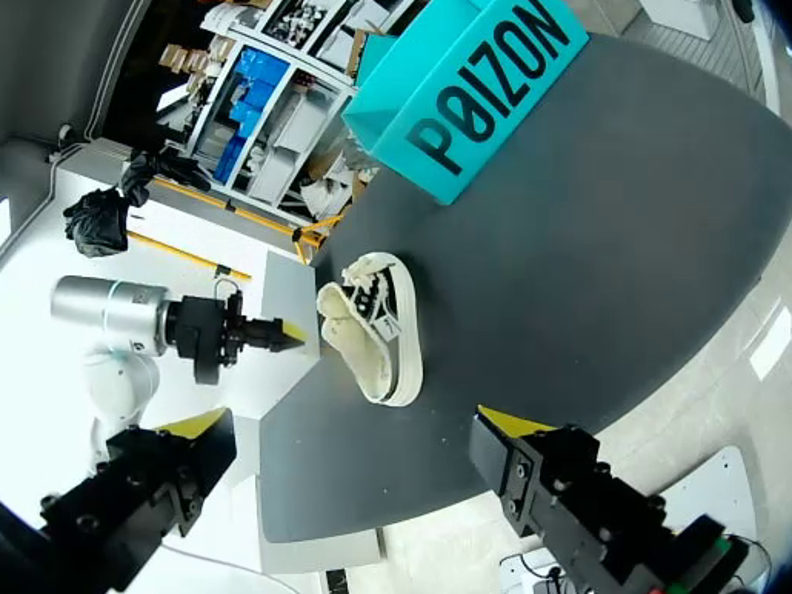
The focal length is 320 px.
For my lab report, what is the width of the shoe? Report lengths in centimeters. ~13.2 centimeters.
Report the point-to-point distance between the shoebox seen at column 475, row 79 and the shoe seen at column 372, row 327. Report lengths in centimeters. ~36.2 centimeters.
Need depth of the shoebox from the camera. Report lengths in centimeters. ~32.9 centimeters.
